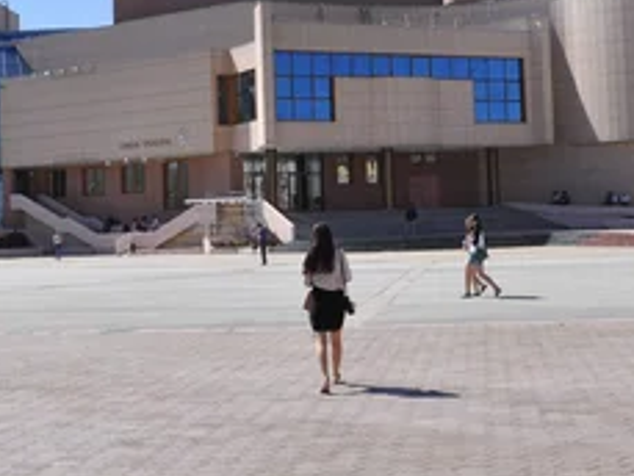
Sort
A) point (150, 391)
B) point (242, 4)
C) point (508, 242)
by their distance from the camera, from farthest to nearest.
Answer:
point (242, 4), point (508, 242), point (150, 391)

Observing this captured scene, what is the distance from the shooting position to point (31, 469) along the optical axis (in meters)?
9.00

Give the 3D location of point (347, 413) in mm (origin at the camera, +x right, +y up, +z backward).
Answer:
(251, -1435, -11131)

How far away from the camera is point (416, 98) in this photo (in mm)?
63015

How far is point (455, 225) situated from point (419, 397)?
1902 inches

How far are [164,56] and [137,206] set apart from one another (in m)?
7.99

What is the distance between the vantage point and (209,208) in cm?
5692

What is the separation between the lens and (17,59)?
78265 millimetres

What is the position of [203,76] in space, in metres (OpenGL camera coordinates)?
(-5.34, 7.61, -62.35)

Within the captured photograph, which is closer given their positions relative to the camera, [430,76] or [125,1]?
[430,76]

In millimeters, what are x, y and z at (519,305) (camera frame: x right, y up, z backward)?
(3332, -1107, -22135)

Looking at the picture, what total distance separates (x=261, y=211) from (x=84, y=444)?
46.8m

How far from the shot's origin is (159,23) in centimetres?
7222

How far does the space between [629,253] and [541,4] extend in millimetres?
27801

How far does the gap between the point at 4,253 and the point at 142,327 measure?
50351mm

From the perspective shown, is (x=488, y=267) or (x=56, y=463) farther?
(x=488, y=267)

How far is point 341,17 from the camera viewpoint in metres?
72.0

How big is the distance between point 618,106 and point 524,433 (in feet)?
182

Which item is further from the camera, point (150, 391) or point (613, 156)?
point (613, 156)

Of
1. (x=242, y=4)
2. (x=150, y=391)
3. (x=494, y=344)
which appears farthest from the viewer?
(x=242, y=4)

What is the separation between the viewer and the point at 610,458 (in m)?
8.94

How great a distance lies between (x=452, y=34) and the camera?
64.2 metres

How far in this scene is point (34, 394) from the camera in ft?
41.5
